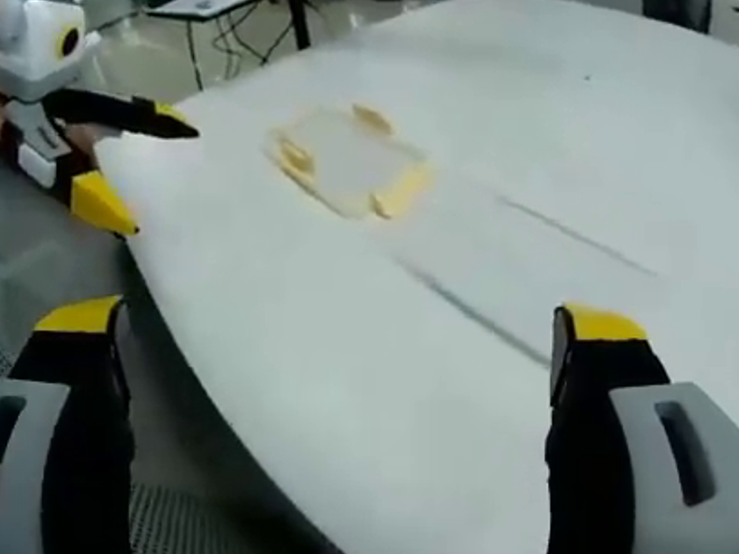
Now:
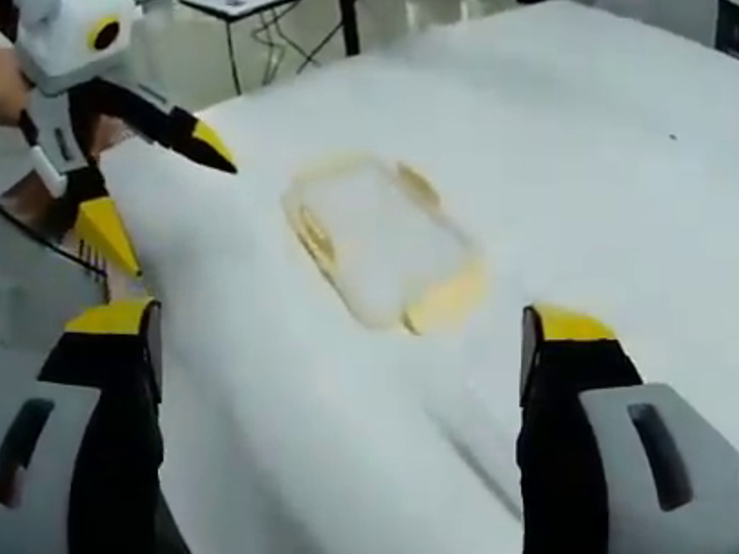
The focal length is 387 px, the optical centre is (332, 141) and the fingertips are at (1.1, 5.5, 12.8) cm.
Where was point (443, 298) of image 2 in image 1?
[405, 192]
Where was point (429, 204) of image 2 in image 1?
[384, 134]
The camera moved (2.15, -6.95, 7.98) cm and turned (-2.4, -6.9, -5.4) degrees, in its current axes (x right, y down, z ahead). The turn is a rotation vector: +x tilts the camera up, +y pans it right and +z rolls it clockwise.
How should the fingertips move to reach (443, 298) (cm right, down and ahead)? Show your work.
Match in image 1: (405, 192)
Lens distortion: too large to triangulate
Estimated depth ≈ 24.2 cm
Right of the camera ≈ 7.6 cm
Down from the camera ≈ 10.8 cm
From the fingertips = (right, down, depth) − fingertips = (7.6, 10.8, 24.2) − (1.1, 5.5, 12.8) = (6.5, 5.3, 11.4) cm
Would the fingertips close on that exact spot? no
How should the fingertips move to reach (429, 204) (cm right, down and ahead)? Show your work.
Match in image 1: (384, 134)
Lens distortion: small
Without the rotation = (384, 134) rotated by (2.4, 6.9, 5.4) degrees = (434, 125)
Parallax in y = 125 − 204 = -79 px
Pixels from centre = 125 − 141 = -16 px
Depth = (focal length × move down − pixels from centre × move ahead) ÷ parallax = (387 × (-6.95) − (-16) × 7.98) ÷ (-79) = (-2689.65 − (-127.68)) ÷ (-79) = -2561.97 ÷ (-79) = 32.4 cm
Right of the camera ≈ 8.4 cm
Down from the camera ≈ 5.5 cm
From the fingertips = (right, down, depth) − fingertips = (8.4, 5.5, 32.4) − (1.1, 5.5, 12.8) = (7.3, 0.0, 19.6) cm
Would the fingertips close on that exact spot? no
